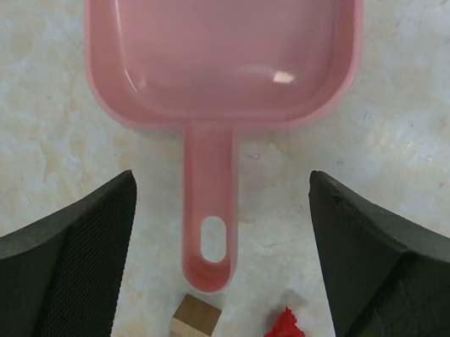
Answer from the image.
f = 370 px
If the robot picked up the pink dustpan and carried it over to the small wooden block at 197,318, would it move up or down in the image?
Down
gripper close to the small wooden block at 197,318: should it move right or left to line up?
Left
